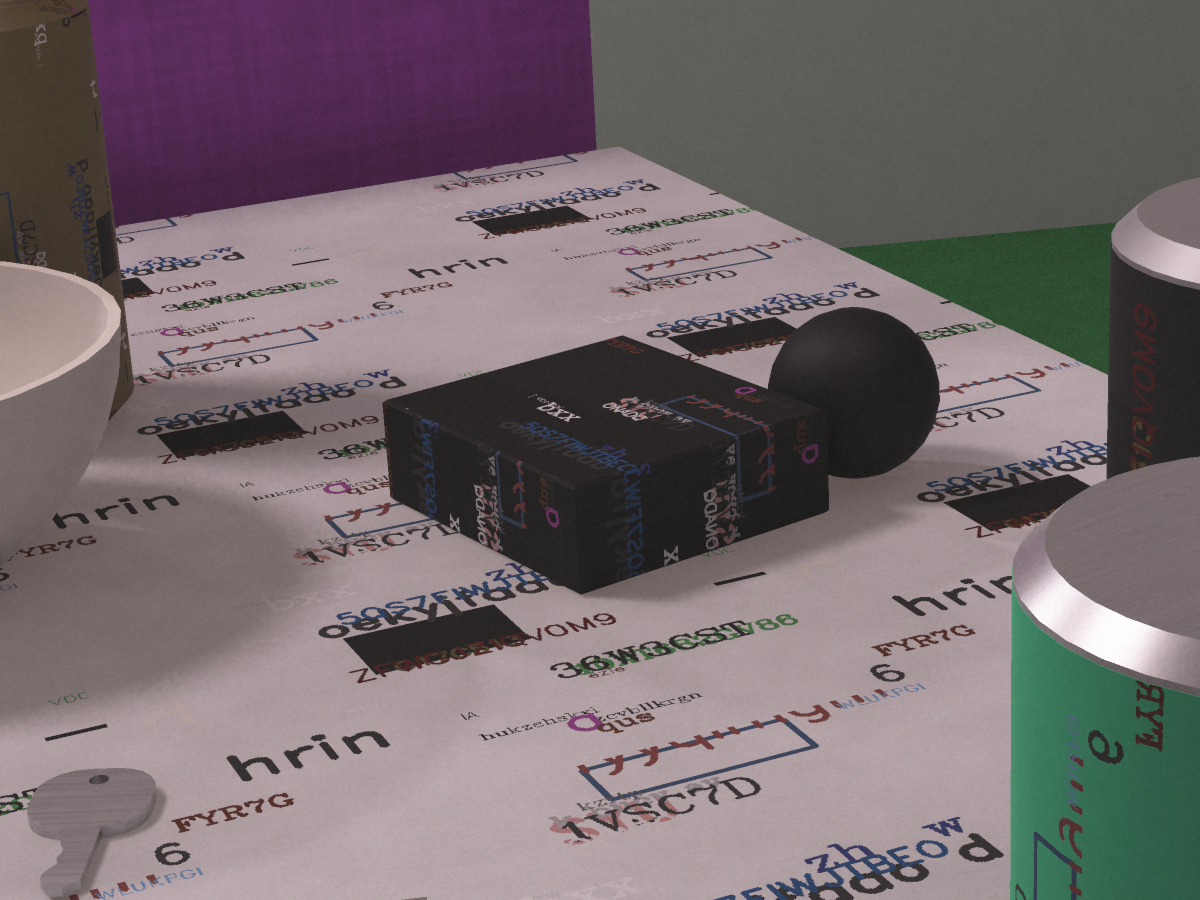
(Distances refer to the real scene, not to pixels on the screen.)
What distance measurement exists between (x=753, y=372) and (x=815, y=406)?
10.5 centimetres

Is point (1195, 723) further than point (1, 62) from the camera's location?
No

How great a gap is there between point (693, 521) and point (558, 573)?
0.114 ft

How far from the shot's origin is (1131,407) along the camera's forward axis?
1.377 feet

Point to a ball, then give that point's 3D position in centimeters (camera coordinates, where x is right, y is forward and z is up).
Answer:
(862, 387), at (6.4, 63.0, 1.5)

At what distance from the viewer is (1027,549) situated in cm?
33.1

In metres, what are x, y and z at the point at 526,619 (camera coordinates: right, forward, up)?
(-0.016, 0.584, -0.038)

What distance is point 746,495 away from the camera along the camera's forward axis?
0.62 m

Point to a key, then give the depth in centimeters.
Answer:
(87,817), 50.0 centimeters

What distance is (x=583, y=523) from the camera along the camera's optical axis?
589 millimetres

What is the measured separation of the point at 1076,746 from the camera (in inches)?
12.29

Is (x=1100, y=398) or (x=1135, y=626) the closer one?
(x=1135, y=626)

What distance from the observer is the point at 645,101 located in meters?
4.00

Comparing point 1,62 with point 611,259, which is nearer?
point 1,62

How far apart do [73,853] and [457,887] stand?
2.92 inches

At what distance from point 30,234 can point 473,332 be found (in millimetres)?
152

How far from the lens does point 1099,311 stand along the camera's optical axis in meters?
3.76

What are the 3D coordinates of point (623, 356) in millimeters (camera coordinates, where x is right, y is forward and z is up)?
(6, 670, 24)

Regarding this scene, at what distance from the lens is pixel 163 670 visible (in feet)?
1.86
